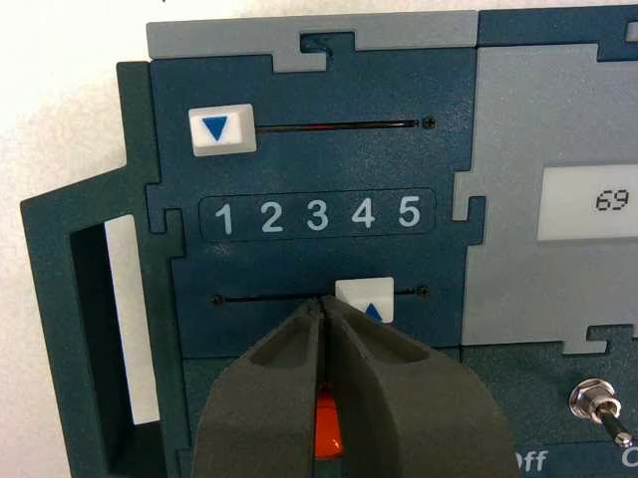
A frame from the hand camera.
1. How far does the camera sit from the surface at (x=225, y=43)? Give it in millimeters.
around 128 mm
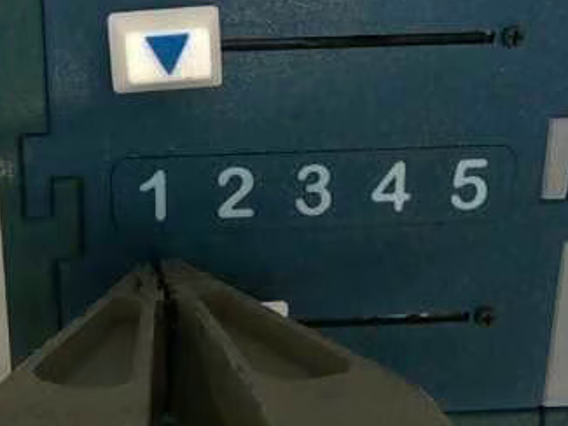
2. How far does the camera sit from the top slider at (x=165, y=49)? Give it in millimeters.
around 120 mm
